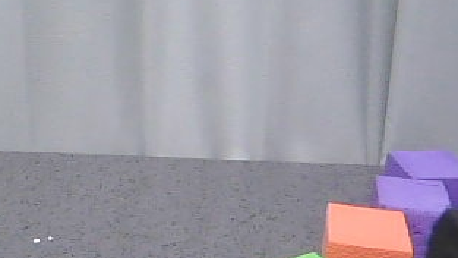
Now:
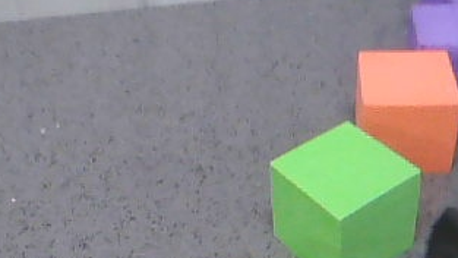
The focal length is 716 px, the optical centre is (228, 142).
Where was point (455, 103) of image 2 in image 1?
[407, 251]
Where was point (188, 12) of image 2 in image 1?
[180, 165]
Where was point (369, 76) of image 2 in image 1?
[335, 221]
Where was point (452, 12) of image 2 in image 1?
[410, 185]
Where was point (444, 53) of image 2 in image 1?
[400, 213]
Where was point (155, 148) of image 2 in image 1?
out of view
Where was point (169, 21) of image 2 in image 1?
[162, 170]
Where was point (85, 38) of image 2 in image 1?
[85, 174]
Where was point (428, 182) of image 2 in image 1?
out of view
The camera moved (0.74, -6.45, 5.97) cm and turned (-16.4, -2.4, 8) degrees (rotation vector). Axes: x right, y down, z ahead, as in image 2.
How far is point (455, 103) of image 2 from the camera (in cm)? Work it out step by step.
Same point in image 1: (407, 251)
Lens distortion: small
Corrected for the turn = (407, 251) rotated by (16.4, 2.4, -8) degrees = (439, 17)
Parallax in y = 17 - 103 = -86 px
Pixels from centre = 17 - 142 = -125 px
Depth = (focal length * move down - pixels from centre * move ahead) / parallax = (716 * (-6.45) - (-125) * 5.97) / (-86) = (-4618.2 - (-746.25)) / (-86) = -3871.95 / (-86) = 45.0 cm
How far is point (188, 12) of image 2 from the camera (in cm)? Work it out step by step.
Same point in image 1: (180, 165)
Lens distortion: small
Corrected for the turn = (180, 165) rotated by (16.4, 2.4, -8) degrees = (198, -39)
Parallax in y = -39 - 12 = -51 px
Pixels from centre = -39 - 142 = -181 px
Depth = (focal length * move down - pixels from centre * move ahead) / parallax = (716 * (-6.45) - (-181) * 5.97) / (-51) = (-4618.2 - (-1080.57)) / (-51) = -3537.63 / (-51) = 69.4 cm
